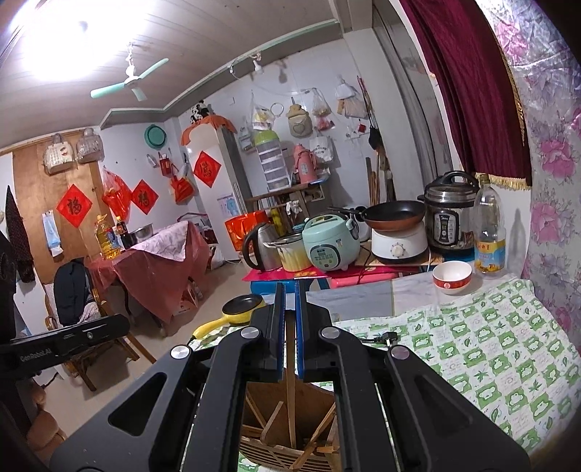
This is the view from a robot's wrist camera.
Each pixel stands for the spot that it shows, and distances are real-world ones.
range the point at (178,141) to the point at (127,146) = 31.3 in
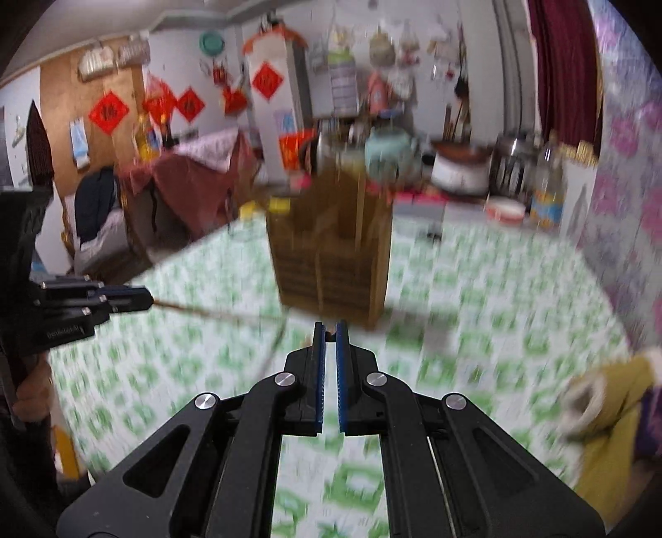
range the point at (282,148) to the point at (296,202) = 78.5 in
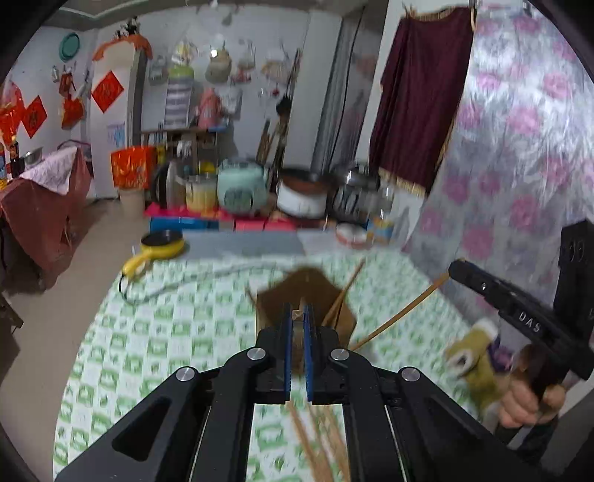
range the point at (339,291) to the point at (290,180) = 25.3 in
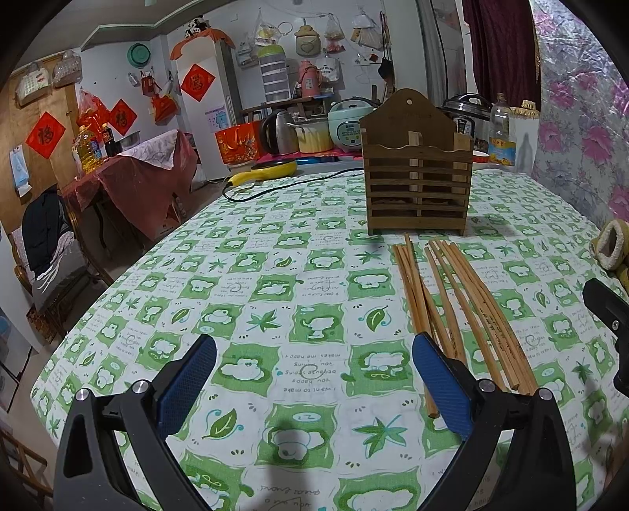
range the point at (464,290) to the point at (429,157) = 6.3 in
